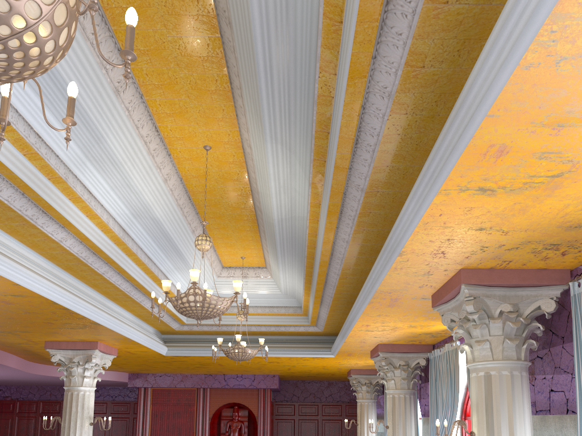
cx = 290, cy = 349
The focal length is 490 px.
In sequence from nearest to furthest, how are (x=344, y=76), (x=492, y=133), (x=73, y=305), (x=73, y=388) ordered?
(x=492, y=133) < (x=344, y=76) < (x=73, y=305) < (x=73, y=388)

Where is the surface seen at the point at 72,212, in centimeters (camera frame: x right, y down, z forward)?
(-241, -151, 536)

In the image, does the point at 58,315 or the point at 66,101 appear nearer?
the point at 66,101

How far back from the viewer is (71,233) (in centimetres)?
566

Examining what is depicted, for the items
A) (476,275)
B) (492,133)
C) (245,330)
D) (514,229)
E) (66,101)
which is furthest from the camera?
(245,330)

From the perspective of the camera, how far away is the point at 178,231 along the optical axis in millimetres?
7342

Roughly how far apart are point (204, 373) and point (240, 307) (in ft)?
18.3

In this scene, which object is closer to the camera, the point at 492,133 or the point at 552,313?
the point at 492,133

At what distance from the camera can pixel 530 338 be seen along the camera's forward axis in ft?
18.2

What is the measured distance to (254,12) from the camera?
10.6 ft

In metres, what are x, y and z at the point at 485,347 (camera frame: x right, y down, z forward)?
(1.96, -0.02, 4.91)

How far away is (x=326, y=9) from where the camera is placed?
279 cm

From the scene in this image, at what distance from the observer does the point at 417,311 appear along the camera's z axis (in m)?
6.62

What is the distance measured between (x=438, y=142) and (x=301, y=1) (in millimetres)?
1286

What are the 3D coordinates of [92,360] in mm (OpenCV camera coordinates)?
(-3887, 236, 9524)

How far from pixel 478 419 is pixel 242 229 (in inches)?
199

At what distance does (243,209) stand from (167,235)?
1215mm

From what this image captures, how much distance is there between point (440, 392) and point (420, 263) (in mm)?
4525

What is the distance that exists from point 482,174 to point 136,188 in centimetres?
418

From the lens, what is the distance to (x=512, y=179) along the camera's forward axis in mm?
2978

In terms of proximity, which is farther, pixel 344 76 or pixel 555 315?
pixel 555 315

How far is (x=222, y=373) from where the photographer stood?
1584 cm

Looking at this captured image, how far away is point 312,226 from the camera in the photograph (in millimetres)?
5904
